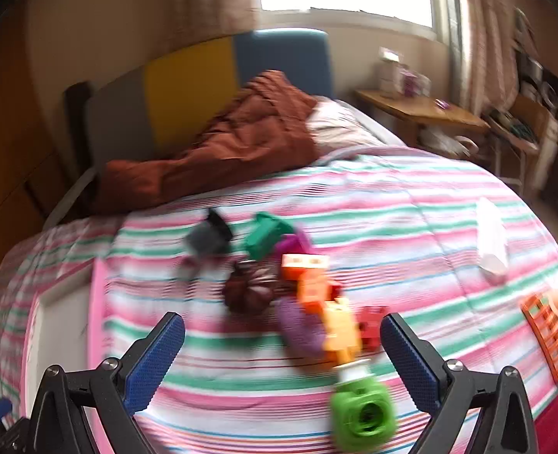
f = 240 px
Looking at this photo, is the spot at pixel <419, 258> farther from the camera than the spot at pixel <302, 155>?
no

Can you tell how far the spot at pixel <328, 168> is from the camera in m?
0.444 m

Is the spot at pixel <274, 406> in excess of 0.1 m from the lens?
yes

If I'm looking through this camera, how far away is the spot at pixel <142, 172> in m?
0.398 m

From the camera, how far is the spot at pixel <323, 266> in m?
0.227 m

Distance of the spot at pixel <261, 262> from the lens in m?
0.293 m

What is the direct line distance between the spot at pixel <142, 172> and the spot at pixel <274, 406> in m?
0.439 m

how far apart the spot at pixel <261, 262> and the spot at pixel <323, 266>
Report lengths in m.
0.093 m

